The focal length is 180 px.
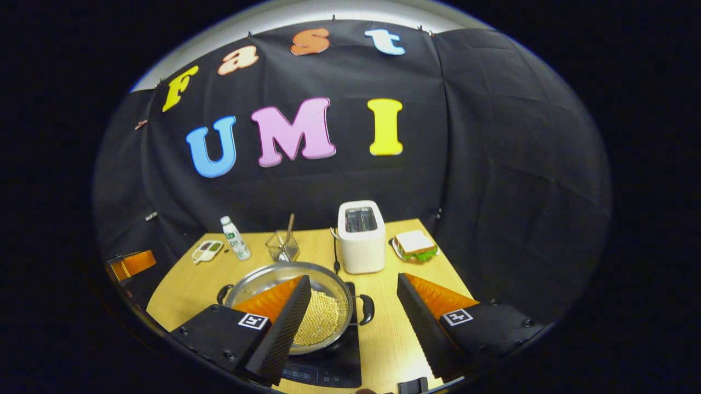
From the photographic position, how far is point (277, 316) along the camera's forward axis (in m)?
0.071

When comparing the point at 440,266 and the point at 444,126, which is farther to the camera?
the point at 444,126

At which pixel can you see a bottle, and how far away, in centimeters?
(235,238), 53.2 centimeters

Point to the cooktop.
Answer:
(328, 367)

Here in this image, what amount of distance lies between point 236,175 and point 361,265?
0.731 meters

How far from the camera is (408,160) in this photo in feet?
2.635

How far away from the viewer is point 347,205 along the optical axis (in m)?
0.616

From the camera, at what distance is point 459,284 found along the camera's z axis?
1.212 ft

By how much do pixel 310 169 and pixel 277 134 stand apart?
23.7cm

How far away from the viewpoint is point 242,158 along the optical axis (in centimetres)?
69.1

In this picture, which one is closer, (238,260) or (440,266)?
(440,266)

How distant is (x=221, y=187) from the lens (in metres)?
0.726

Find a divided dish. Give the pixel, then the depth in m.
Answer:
(207, 250), 0.578 m

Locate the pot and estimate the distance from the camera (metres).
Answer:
(274, 276), 0.385 metres

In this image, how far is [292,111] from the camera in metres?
0.638

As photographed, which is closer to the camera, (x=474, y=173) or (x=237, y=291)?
(x=237, y=291)

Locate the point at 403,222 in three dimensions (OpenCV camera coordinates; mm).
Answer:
(226, 104, 739)

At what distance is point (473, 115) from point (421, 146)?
0.347 meters

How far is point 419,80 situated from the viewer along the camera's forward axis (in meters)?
0.632

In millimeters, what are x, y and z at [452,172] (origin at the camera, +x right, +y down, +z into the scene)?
(544, -176, 824)

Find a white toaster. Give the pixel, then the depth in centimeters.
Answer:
[360,236], 43.0 centimeters

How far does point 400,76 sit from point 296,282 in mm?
952

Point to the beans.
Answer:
(323, 320)
